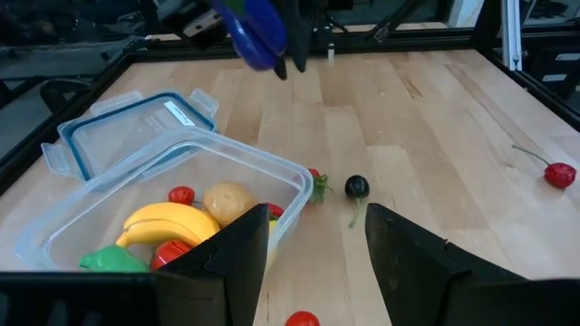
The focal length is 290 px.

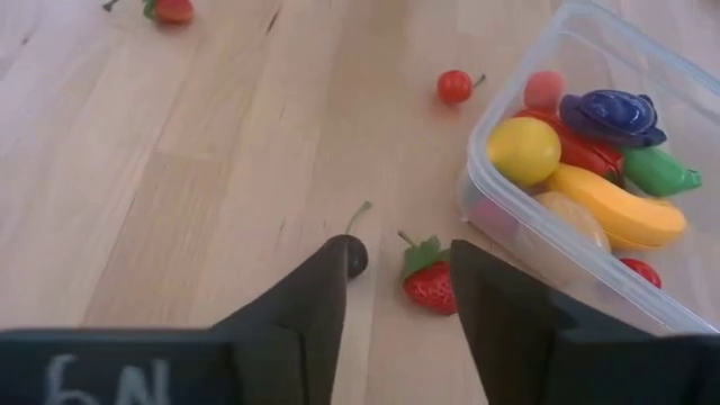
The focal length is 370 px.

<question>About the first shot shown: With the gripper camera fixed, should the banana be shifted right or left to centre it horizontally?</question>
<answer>Right.</answer>
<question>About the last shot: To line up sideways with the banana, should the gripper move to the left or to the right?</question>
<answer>Right.</answer>
